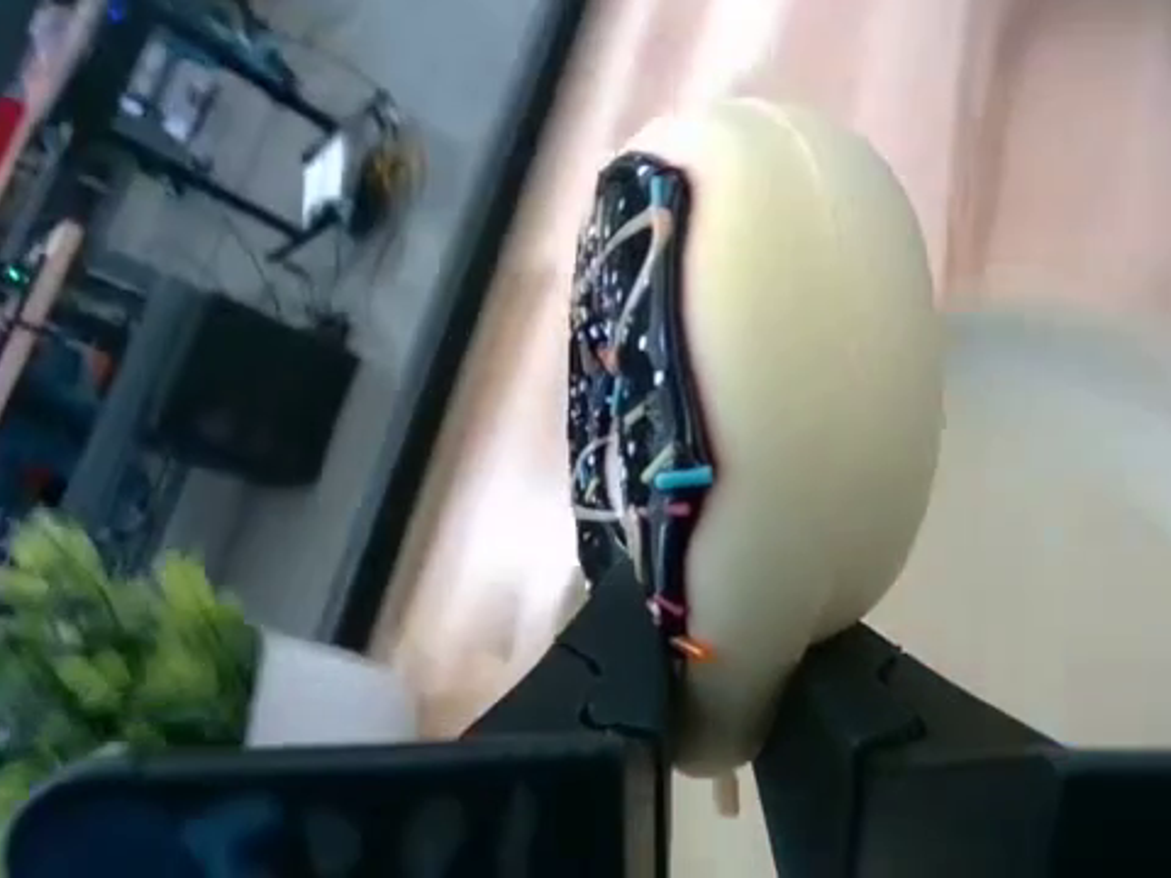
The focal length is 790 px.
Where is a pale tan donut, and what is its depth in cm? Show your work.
Position in the image: (811, 320)
Edge pixels: (773, 105), (816, 639)
Apparent size = sqrt((816 - 773)^2 + (639 - 105)^2) = 536 px
Physical size ≈ 5.3 cm
Depth = focal length * physical size / apparent size = 790 * 5.3 / 536 = 7.8 cm
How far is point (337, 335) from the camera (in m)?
2.717
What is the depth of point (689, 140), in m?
0.079
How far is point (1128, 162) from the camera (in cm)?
19.4
